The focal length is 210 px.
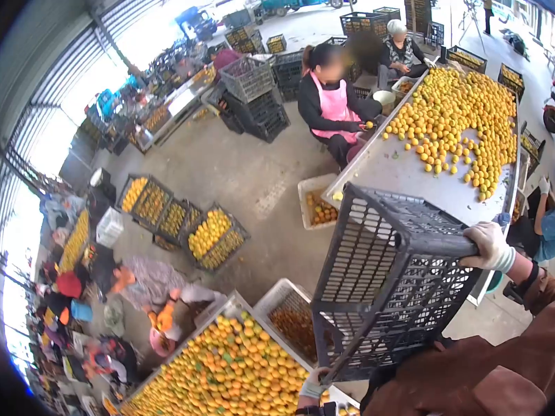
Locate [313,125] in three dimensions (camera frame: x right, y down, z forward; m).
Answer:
(0.232, -0.538, 1.302)

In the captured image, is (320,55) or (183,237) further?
(183,237)

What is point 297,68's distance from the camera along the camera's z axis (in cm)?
188.4

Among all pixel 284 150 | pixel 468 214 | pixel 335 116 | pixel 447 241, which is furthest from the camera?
pixel 284 150

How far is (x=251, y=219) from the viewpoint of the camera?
1728 mm

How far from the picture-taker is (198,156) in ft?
7.641

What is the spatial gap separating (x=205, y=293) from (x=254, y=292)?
0.335m

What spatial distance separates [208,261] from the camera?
1.494 meters

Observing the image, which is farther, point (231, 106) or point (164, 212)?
point (231, 106)

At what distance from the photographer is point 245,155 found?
2.067 m

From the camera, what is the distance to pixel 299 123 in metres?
2.051

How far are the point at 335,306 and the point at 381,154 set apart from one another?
3.053ft

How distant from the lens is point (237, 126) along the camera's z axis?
2.191 m

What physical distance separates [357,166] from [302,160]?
70.2 cm

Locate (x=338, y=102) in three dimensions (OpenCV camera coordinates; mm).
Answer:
(381, -673, 1202)

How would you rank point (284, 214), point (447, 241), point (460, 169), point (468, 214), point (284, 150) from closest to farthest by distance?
1. point (447, 241)
2. point (468, 214)
3. point (460, 169)
4. point (284, 214)
5. point (284, 150)

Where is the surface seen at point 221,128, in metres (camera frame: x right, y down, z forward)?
(-0.670, -0.920, 2.331)

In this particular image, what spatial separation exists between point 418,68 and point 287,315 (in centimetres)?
245.8

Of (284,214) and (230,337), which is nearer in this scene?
(230,337)

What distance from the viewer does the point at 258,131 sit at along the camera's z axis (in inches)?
77.60

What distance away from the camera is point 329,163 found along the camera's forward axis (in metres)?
1.723

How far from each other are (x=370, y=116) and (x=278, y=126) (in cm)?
100.1

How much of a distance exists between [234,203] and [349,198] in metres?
1.453
